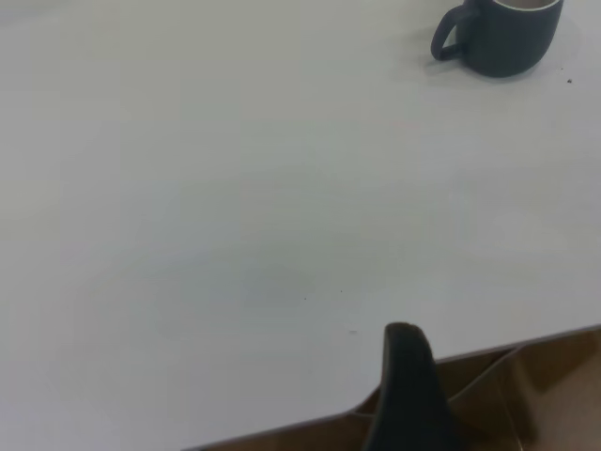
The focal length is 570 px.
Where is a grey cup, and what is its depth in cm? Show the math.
Pixel: (498, 42)
Edge pixels: (433, 38), (552, 38)
Span in pixels = 552 - 433 = 119 px
Actual span ~ 11.0 cm
Distance from the camera = focal length * actual span / span in pixels = 570 * 11.0 / 119 = 52.7 cm
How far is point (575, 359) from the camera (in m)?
1.205
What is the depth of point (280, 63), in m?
0.591
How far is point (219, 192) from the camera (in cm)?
53.0
